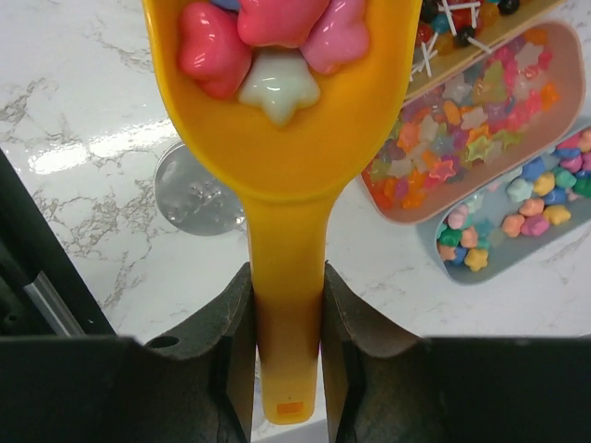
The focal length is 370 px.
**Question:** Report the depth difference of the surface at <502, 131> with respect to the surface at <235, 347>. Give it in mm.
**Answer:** Approximately 234 millimetres.

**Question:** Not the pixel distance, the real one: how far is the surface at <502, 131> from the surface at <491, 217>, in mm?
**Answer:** 97 millimetres

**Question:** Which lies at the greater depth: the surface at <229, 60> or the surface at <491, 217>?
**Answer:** The surface at <491, 217>, it's more distant.

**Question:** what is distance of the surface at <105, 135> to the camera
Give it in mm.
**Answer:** Close to 278 millimetres.

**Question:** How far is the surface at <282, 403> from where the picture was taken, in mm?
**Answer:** I'd say 135 millimetres.

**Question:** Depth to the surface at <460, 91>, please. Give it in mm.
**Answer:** The surface at <460, 91> sits about 291 millimetres away.

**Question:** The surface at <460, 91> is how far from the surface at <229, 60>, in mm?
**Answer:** Around 261 millimetres.

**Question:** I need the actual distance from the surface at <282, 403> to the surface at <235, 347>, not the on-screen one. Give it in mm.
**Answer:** Roughly 70 millimetres in a straight line.

